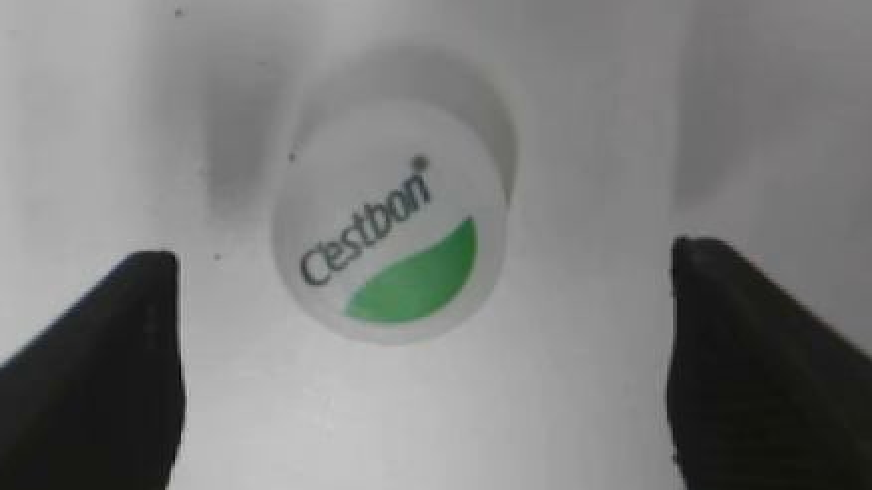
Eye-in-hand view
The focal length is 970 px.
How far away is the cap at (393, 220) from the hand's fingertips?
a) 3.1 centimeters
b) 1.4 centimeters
b)
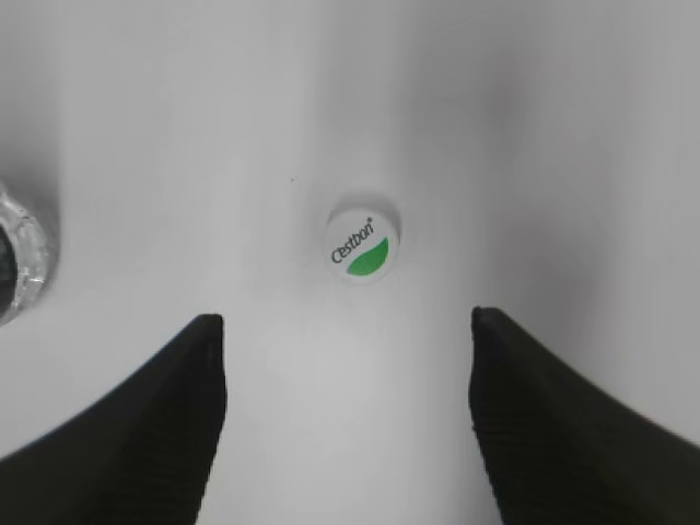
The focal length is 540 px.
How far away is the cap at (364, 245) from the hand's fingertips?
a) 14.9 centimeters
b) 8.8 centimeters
b)
